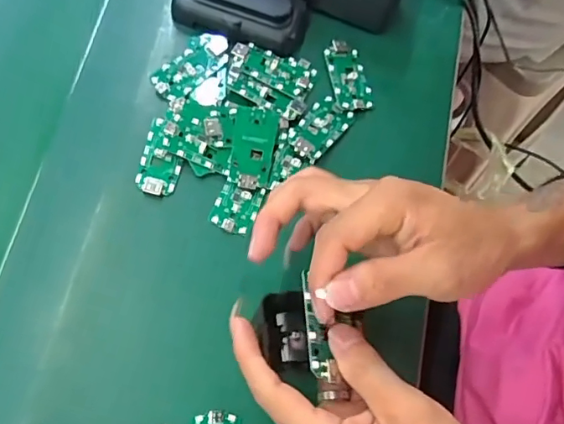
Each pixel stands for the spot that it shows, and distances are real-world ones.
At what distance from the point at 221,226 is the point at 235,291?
49mm

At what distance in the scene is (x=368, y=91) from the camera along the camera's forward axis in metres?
0.432

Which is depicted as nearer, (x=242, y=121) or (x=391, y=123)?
(x=242, y=121)

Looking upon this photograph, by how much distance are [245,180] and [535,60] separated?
588 millimetres

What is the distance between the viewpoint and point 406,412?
24.1 cm

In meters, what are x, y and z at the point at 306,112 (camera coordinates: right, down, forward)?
(0.018, -0.076, 0.409)

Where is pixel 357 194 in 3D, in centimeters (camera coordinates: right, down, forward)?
(4.1, -0.9, 28.5)

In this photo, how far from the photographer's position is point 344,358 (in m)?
0.263

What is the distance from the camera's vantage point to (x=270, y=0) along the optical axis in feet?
1.381

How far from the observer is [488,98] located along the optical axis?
81.4 centimetres

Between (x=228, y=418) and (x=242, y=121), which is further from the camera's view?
(x=242, y=121)

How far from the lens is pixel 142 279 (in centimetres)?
35.7

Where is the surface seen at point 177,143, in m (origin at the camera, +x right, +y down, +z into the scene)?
(-0.078, -0.049, 0.377)

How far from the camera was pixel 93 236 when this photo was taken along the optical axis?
1.163 feet

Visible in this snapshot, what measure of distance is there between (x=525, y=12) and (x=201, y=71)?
49.4 centimetres

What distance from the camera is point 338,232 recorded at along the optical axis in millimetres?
261

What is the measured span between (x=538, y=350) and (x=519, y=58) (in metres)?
0.500

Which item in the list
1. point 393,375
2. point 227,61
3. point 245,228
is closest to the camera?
point 393,375

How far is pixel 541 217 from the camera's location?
11.89 inches

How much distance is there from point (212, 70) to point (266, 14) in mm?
62

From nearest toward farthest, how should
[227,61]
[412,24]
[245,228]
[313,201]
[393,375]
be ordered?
[393,375] → [313,201] → [245,228] → [227,61] → [412,24]

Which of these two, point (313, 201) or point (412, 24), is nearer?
point (313, 201)

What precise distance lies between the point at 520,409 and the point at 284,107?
298mm
